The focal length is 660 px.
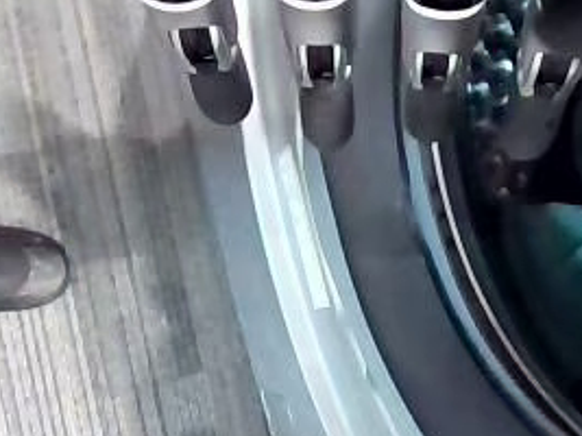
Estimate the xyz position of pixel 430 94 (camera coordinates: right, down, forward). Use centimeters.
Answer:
(3.3, -2.9, 15.5)

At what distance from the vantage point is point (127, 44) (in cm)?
58.2

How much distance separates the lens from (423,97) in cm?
15.6

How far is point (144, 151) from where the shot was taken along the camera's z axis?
22.72 inches

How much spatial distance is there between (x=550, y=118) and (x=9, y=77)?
0.509 metres

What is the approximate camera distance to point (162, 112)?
1.908ft

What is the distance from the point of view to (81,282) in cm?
56.4

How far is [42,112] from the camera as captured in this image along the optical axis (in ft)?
1.867

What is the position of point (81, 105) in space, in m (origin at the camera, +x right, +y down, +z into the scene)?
(-0.159, -0.088, 0.573)

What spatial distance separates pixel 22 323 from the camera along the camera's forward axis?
55.6 centimetres

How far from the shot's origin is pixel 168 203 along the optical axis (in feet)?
1.895

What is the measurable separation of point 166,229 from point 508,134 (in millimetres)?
454

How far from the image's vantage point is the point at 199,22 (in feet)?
0.470

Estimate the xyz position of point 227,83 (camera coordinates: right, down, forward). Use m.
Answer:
(-0.014, -0.033, 0.169)
